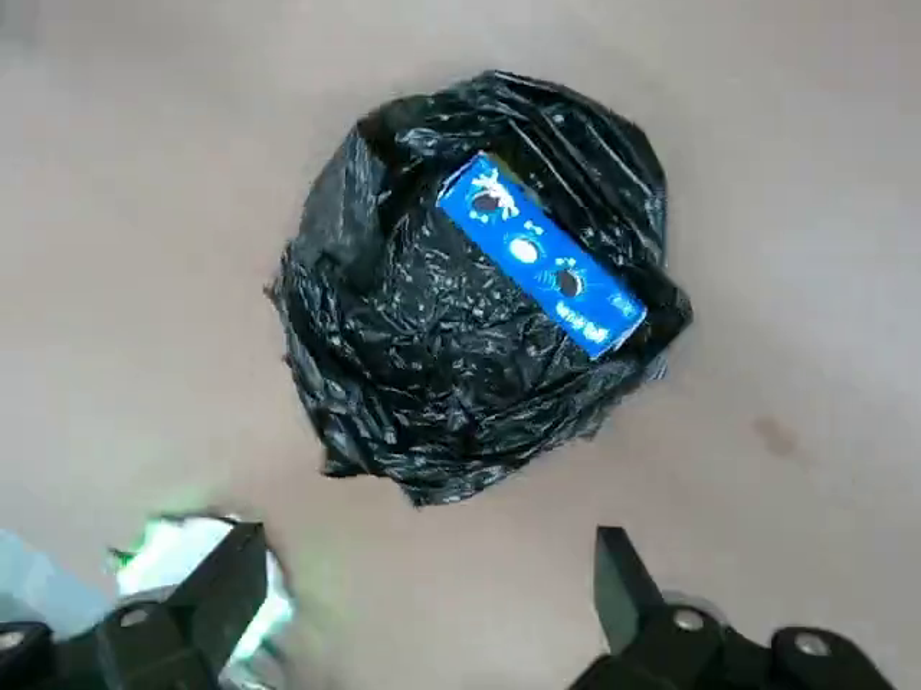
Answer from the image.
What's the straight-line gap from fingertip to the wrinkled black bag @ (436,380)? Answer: Estimated at 37.9 cm.
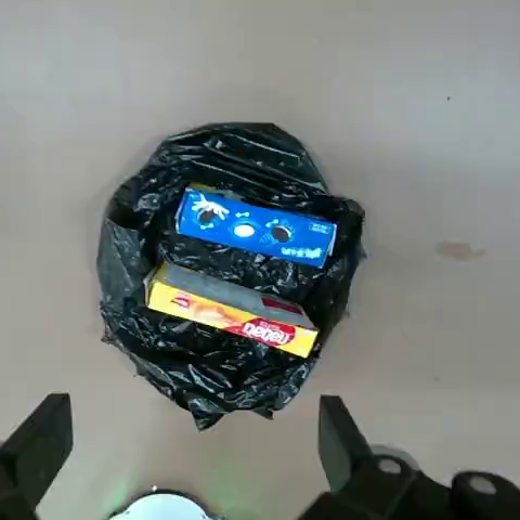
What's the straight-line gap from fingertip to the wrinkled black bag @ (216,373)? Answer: Estimated at 42.4 cm.
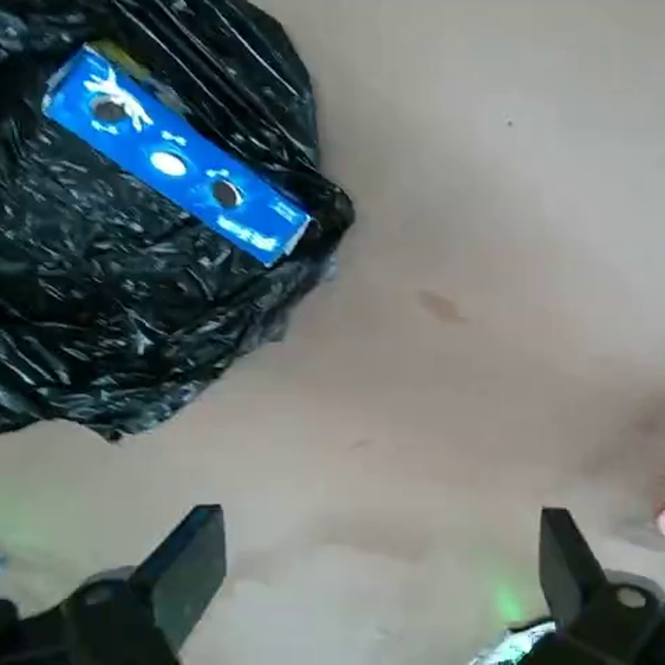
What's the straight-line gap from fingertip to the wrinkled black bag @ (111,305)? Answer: Estimated at 41.2 cm.
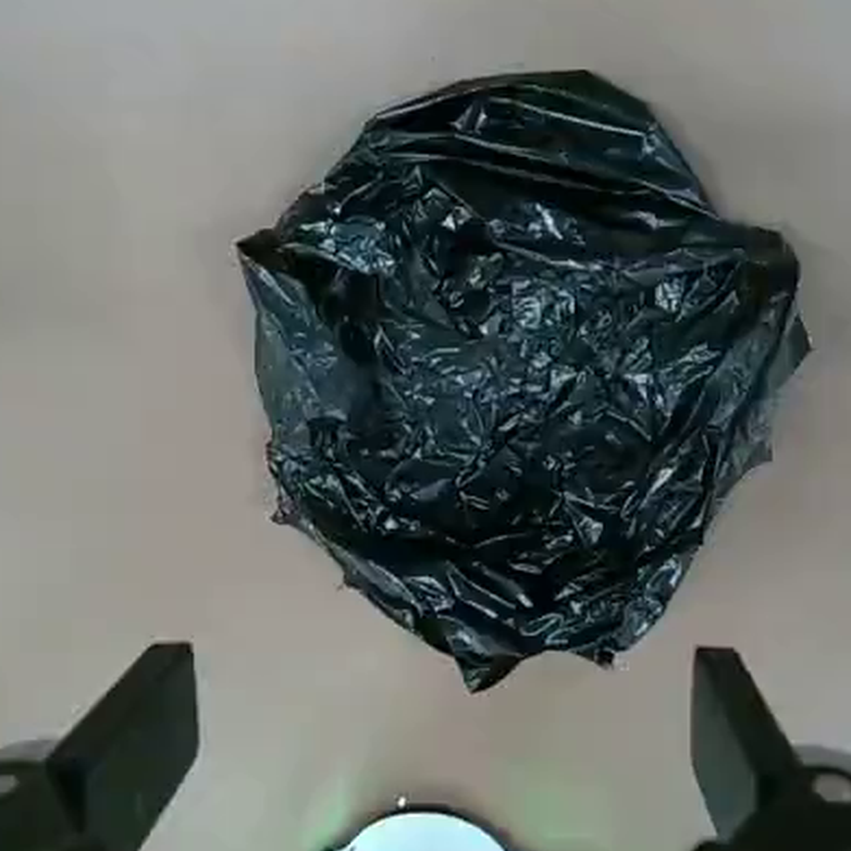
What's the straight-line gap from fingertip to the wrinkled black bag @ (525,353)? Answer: Estimated at 39.6 cm.
